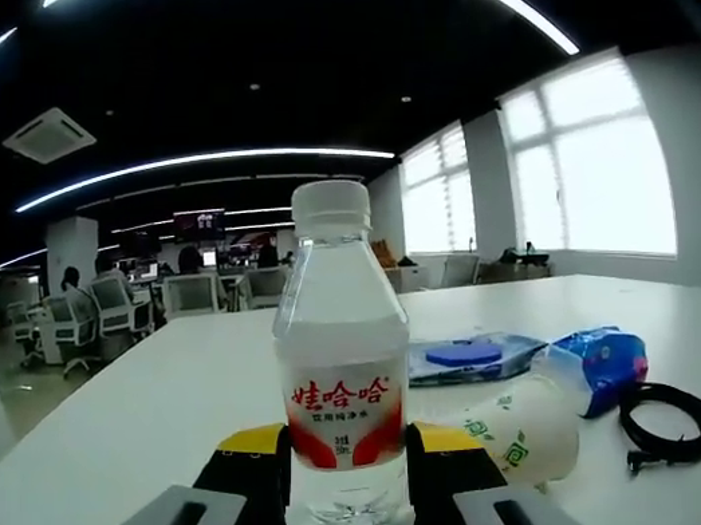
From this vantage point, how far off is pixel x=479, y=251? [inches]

That's 118.1 in.

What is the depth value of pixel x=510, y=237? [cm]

257.2 cm.

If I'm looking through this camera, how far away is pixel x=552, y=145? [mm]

Depth: 2003 mm.

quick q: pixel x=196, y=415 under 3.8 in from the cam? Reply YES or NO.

NO

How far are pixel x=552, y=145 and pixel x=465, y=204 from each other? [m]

It comes to 1.429 m.

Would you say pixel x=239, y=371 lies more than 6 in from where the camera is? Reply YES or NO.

YES

